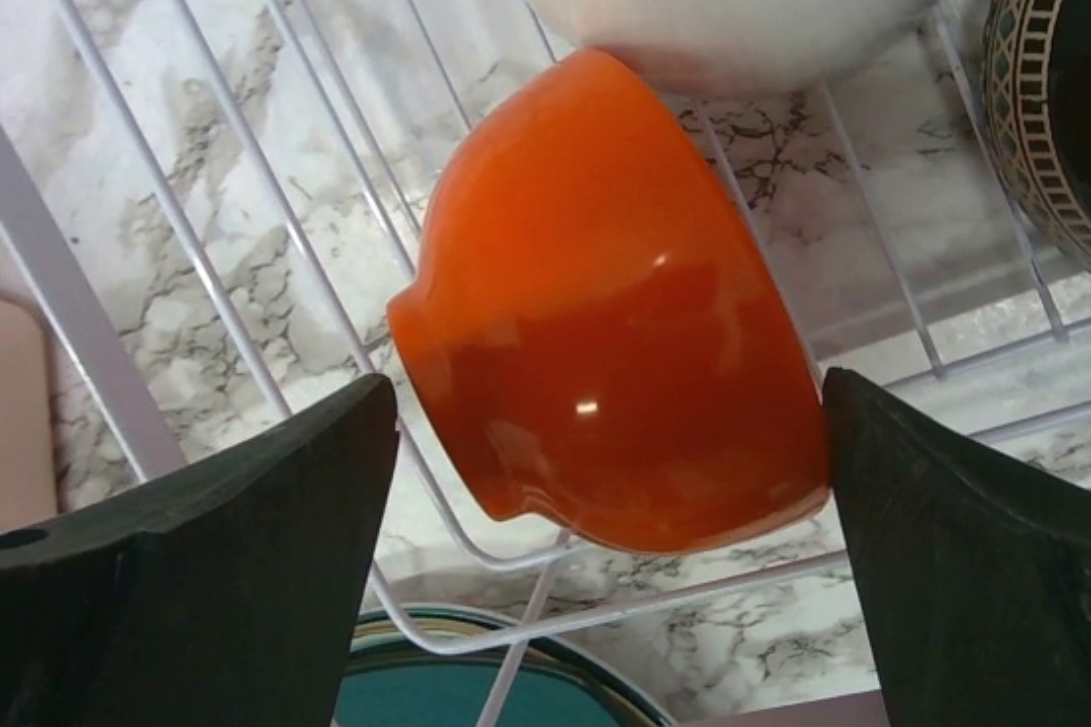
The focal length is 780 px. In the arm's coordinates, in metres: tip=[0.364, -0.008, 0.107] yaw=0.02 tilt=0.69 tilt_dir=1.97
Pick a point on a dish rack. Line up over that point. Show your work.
Dish rack: at (840, 722)
Going straight down, the gripper lands at: (606, 389)
Offset right in the picture ≈ 0.047 m
Offset up in the picture ≈ -0.048 m
Picture right, in the arm's axes = (cos(yaw), sin(yaw)) = (cos(0.02), sin(0.02)) = (1.000, 0.020)
Picture up, in the arm's axes = (-sin(yaw), cos(yaw)) = (-0.020, 1.000)
Move = offset right * picture right + offset up * picture up = 0.047 * (1.000, 0.020) + (-0.048) * (-0.020, 1.000) = (0.048, -0.047) m
New position = tip + move = (0.364, -0.008) + (0.048, -0.047) = (0.412, -0.055) m
Distance to move = sqrt(0.048^2 + (-0.047)^2) = 0.067 m
Already lined up (within 0.02 m)? 0.067 >= 0.02, so no
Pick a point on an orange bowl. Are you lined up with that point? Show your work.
Orange bowl: at (595, 332)
Going straight down, the gripper lands at: (606, 389)
Offset right in the picture ≈ 0.004 m
Offset up in the picture ≈ 0.018 m
Picture right, in the arm's axes = (cos(yaw), sin(yaw)) = (cos(0.02), sin(0.02)) = (1.000, 0.020)
Picture up, in the arm's axes = (-sin(yaw), cos(yaw)) = (-0.020, 1.000)
Move = offset right * picture right + offset up * picture up = 0.004 * (1.000, 0.020) + 0.018 * (-0.020, 1.000) = (0.004, 0.018) m
New position = tip + move = (0.364, -0.008) + (0.004, 0.018) = (0.368, 0.010) m
Distance to move = sqrt(0.004^2 + 0.018^2) = 0.018 m
Lined up (within 0.02 m)? 0.018 < 0.02, so yes
